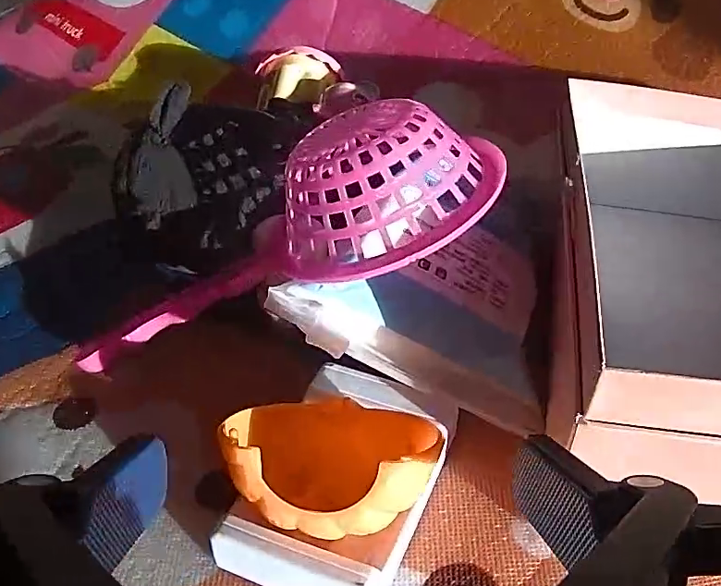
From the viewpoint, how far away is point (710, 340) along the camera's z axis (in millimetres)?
252

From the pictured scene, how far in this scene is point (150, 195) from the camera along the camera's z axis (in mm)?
257

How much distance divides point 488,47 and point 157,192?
25.0 centimetres

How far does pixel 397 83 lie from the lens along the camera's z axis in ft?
1.385

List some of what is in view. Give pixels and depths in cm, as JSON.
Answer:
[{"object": "small white box", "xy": [319, 554], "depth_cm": 16.9}, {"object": "flat plastic-wrapped packet", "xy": [421, 313], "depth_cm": 21.0}, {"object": "strainer", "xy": [376, 203], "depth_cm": 19.7}, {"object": "orange pumpkin-shaped cup", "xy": [329, 467], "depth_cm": 17.3}]

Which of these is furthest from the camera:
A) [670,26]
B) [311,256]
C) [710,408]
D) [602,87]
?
[670,26]

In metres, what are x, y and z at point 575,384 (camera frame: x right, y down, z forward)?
(0.058, 0.025, 0.179)

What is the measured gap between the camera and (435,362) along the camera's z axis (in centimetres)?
20.9

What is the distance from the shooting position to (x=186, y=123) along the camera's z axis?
257mm

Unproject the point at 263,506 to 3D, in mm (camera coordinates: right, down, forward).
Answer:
(-25, 56, 173)

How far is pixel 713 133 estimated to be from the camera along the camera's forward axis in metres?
0.295

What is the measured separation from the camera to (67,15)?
52.8 cm

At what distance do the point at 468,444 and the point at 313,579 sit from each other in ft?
0.248

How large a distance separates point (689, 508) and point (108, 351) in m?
0.199

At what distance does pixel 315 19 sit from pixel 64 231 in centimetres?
23.9

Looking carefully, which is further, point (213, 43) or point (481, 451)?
point (213, 43)

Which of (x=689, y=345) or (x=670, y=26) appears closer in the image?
(x=689, y=345)

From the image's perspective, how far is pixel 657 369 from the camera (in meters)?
0.242
